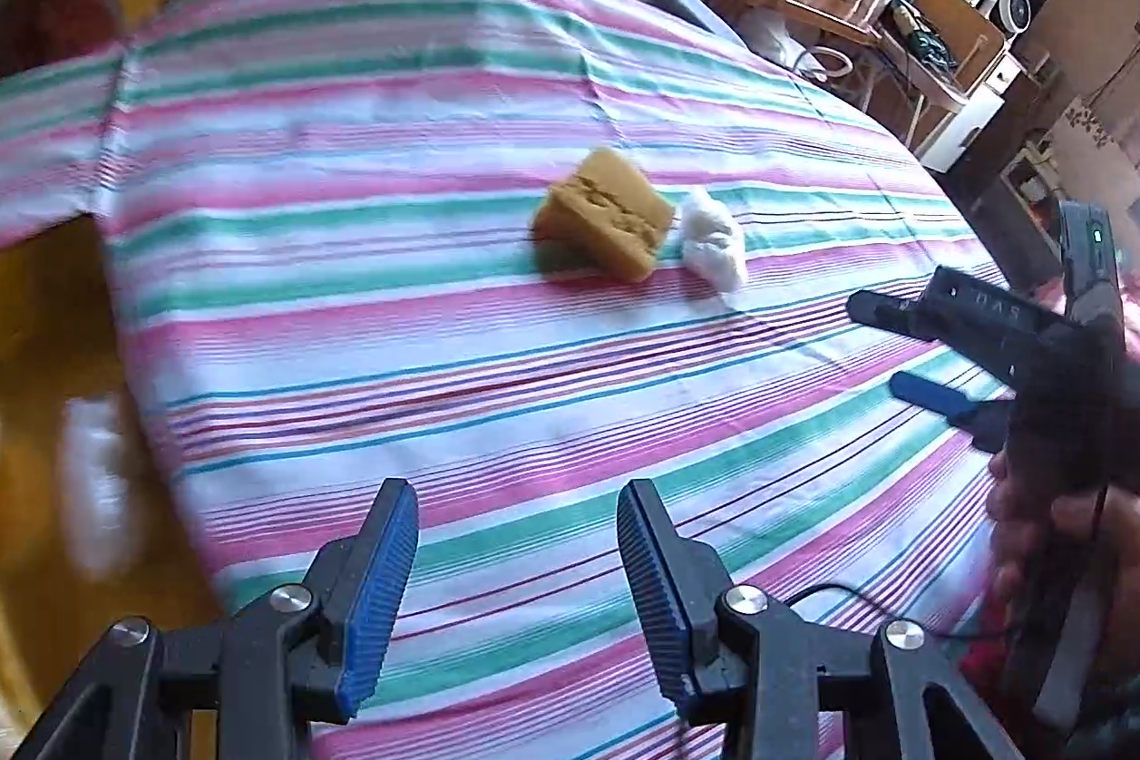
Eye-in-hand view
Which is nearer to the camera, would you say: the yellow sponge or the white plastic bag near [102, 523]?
white plastic bag
